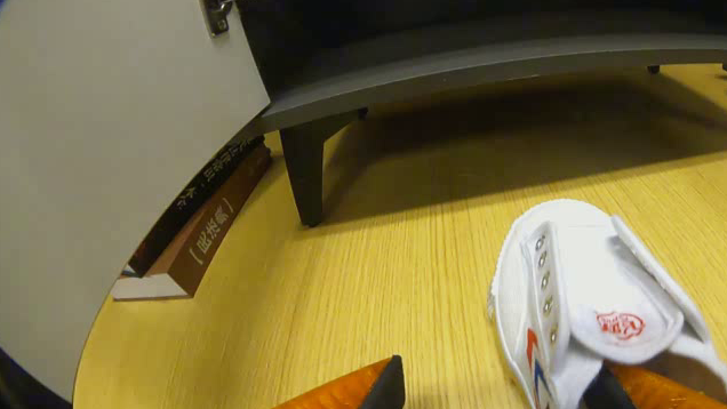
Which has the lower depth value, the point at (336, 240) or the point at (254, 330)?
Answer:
Closer: the point at (254, 330)
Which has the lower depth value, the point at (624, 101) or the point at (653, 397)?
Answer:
Closer: the point at (653, 397)
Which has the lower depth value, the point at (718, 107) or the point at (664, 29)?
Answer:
Closer: the point at (664, 29)
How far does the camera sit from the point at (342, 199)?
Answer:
It's roughly 35.2 centimetres from the lens.
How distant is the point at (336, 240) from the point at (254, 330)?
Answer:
10.8 centimetres or so.
